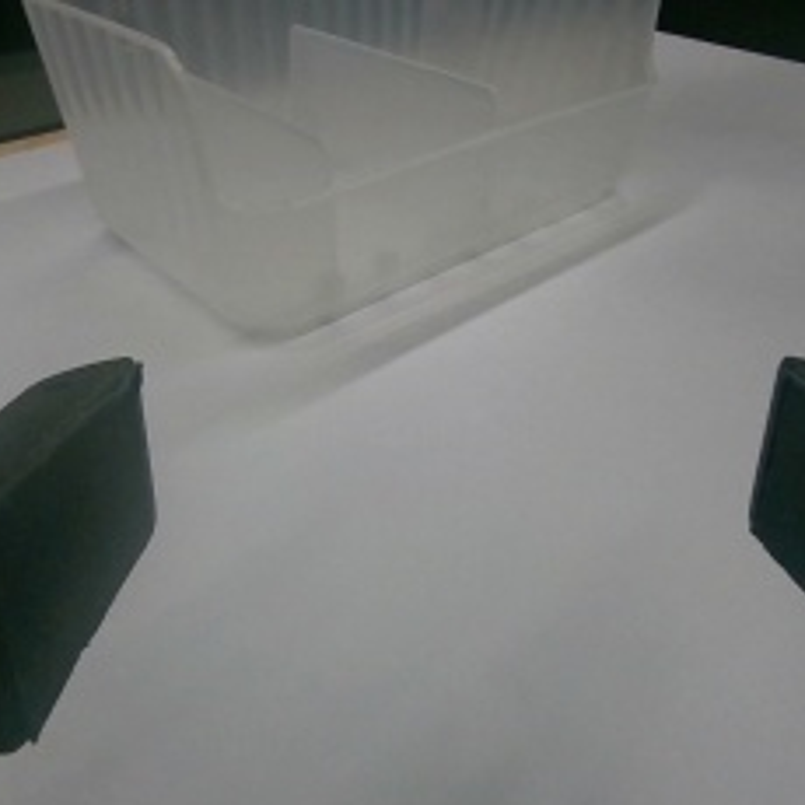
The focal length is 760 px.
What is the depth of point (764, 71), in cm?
59.3
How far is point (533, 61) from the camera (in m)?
0.378
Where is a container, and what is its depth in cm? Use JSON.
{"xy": [365, 211], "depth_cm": 24.8}
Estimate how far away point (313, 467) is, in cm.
21.3
